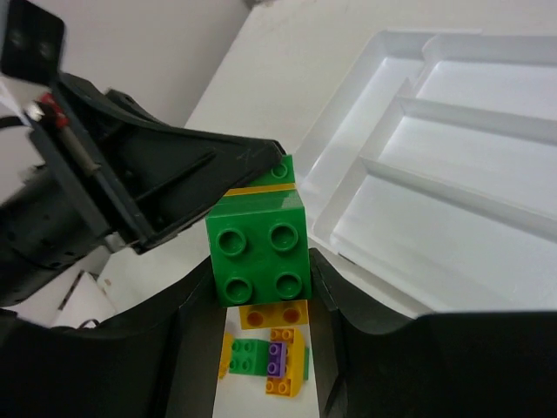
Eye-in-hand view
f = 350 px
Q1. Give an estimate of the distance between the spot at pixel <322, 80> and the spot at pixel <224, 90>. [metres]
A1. 0.250 m

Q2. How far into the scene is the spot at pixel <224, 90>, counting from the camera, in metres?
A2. 0.690 m

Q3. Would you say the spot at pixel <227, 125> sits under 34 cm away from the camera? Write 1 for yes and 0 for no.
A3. 0

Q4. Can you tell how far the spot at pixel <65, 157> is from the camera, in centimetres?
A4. 17.5 cm

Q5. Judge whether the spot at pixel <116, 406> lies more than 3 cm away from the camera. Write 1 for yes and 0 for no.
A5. 1

